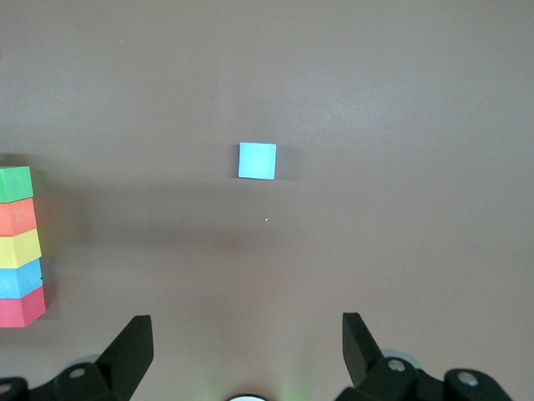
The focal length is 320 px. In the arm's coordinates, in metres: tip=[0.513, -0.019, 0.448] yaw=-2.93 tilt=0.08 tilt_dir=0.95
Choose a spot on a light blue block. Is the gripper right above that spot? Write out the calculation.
Light blue block: at (256, 156)
Spot straight below the gripper: (274, 192)
Error right in the picture ≈ -0.028 m
Error up in the picture ≈ 0.069 m
Picture right, in the arm's axes = (cos(yaw), sin(yaw)) = (cos(-2.93), sin(-2.93)) = (-0.978, -0.210)
Picture up, in the arm's axes = (-sin(yaw), cos(yaw)) = (0.210, -0.978)
Move = error right · picture right + error up · picture up = -0.028 · (-0.978, -0.210) + 0.069 · (0.210, -0.978) = (0.042, -0.062) m
New position = tip + move = (0.513, -0.019) + (0.042, -0.062) = (0.555, -0.081) m
Distance to move = √(0.042² + (-0.062)²) = 0.075 m
Lined up (within 0.02 m)? 0.075 ≥ 0.02, so no
